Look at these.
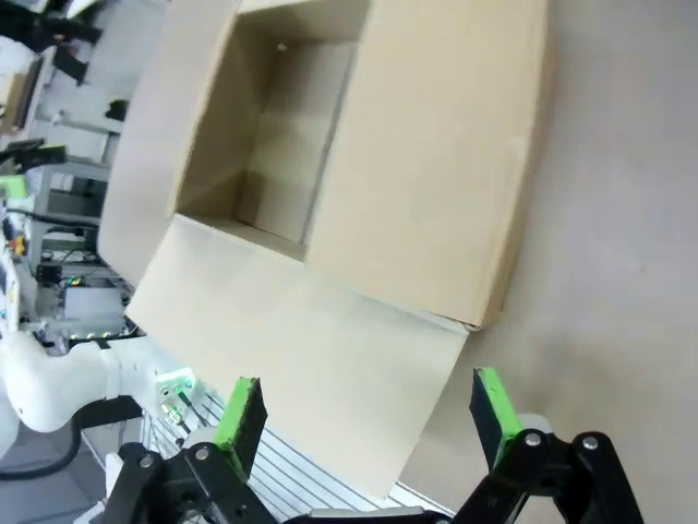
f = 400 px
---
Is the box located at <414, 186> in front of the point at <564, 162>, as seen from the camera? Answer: yes
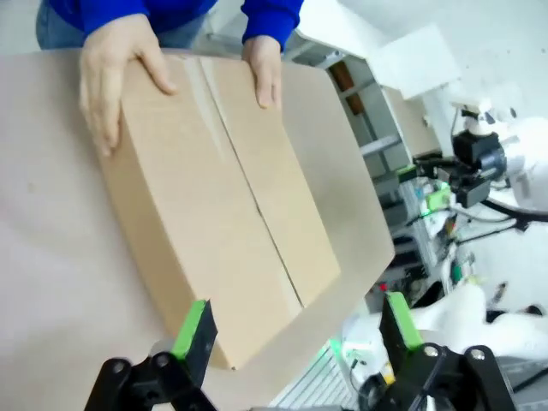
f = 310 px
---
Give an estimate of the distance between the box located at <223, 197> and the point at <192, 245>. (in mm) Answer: ~69 millimeters
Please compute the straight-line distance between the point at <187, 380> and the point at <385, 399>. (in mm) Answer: ~62 millimeters
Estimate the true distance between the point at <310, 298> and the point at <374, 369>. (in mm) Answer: ~593 millimeters
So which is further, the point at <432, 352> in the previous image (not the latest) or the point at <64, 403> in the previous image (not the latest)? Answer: the point at <64, 403> in the previous image (not the latest)
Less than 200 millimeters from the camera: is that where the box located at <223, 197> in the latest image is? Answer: no
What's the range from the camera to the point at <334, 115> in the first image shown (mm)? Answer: ~423 millimeters
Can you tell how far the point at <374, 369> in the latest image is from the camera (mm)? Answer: ~804 millimeters
